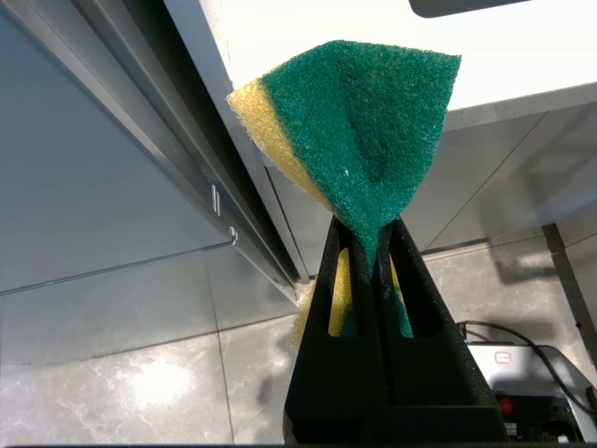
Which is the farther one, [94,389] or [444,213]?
[94,389]

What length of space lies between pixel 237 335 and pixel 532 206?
795 mm

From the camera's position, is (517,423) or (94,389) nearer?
(517,423)

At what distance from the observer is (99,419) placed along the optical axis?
3.481 feet

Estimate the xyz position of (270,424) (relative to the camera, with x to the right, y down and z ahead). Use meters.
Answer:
(-0.067, 0.504, 1.018)

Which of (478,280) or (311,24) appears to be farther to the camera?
(478,280)

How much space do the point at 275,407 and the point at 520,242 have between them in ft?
2.73

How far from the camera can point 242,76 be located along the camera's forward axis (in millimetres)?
327

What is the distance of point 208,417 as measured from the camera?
1039mm

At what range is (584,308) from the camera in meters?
1.01

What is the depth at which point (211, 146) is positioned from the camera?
1.153ft

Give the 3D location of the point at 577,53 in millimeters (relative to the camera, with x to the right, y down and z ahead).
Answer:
(257, -157, 350)

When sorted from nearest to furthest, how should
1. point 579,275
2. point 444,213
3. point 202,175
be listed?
point 202,175
point 444,213
point 579,275

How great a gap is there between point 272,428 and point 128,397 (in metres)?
0.38

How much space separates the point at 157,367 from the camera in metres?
1.10

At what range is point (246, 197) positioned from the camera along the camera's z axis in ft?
1.52

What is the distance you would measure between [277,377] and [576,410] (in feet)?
2.25

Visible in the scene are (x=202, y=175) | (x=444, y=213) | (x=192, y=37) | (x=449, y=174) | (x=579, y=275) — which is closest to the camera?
(x=192, y=37)

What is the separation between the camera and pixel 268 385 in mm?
1054

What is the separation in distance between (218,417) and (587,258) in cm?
101.6

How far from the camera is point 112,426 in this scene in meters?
1.05

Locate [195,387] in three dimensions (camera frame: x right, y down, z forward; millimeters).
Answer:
(-263, 425, 1069)

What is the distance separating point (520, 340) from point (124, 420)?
105.8cm
